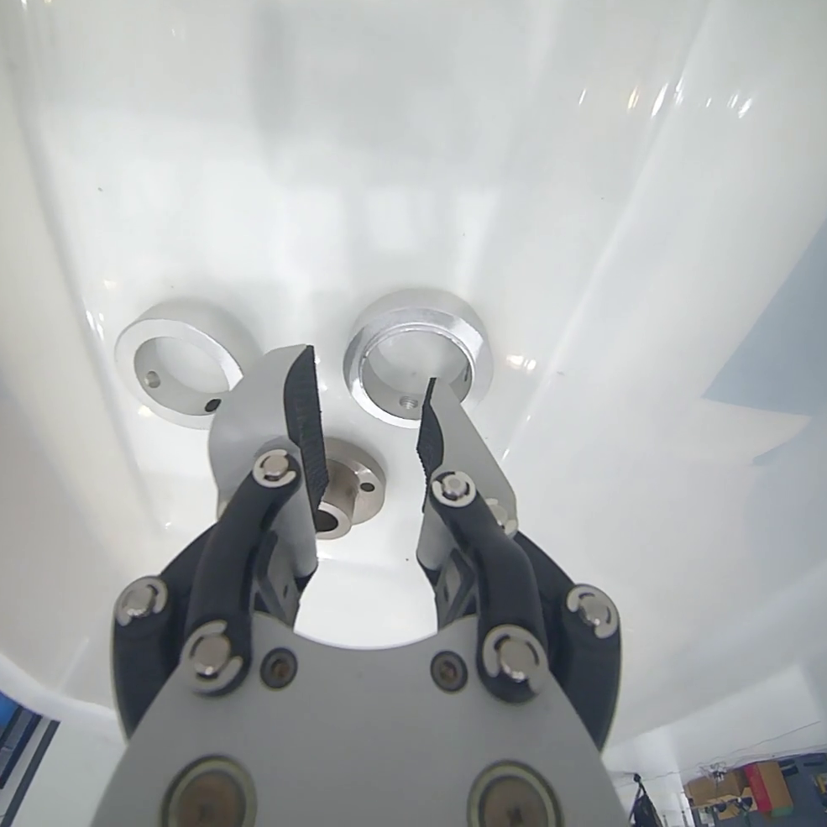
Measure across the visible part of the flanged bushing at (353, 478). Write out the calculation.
True size ≈ 3.9 cm
Opposite edges: (347, 533), (358, 446)
Size in the image = √((358 − 347)² + (533 − 446)²) = 88 px
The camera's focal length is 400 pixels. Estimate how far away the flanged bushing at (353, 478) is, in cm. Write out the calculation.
Depth = focal length × true size / size in the image = 400 × 3.9 / 88 = 17.7 cm
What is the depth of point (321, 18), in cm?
9.2
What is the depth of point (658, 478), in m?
0.173
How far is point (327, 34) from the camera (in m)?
0.094
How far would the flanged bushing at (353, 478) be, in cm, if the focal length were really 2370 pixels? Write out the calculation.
Depth = focal length × true size / size in the image = 2370 × 3.9 / 88 = 105.0 cm
